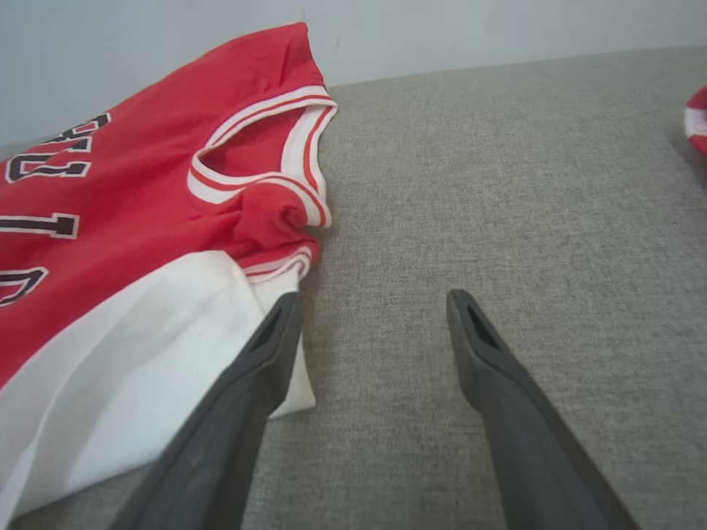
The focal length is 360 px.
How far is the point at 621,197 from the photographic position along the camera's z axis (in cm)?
14.4

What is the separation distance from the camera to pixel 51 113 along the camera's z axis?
22.83 inches

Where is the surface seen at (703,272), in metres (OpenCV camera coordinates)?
(0.122, 0.002, 0.113)

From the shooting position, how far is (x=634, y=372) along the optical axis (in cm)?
9.7

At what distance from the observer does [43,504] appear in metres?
0.11

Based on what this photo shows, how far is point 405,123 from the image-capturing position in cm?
22.8

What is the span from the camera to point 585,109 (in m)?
0.20

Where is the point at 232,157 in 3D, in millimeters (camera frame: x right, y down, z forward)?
(-70, -62, 224)

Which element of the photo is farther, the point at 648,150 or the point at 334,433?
the point at 648,150

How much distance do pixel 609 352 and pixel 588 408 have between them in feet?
0.07

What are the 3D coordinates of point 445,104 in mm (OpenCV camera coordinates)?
(61, -104, 239)

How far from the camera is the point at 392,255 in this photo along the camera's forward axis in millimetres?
148

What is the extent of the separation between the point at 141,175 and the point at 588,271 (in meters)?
0.23

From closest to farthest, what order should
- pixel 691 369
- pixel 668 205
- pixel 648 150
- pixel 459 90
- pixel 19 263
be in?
1. pixel 691 369
2. pixel 668 205
3. pixel 648 150
4. pixel 19 263
5. pixel 459 90

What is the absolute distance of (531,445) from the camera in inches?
2.41

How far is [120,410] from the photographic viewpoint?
0.12 m

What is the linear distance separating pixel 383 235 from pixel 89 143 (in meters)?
0.18

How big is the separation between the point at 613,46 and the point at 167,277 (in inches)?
20.40

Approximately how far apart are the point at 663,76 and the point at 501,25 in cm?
24.4

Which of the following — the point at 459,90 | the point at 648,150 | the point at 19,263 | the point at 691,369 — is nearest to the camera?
the point at 691,369

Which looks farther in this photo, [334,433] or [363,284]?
[363,284]

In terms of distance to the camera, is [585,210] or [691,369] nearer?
[691,369]

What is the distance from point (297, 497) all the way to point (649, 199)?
0.17 meters
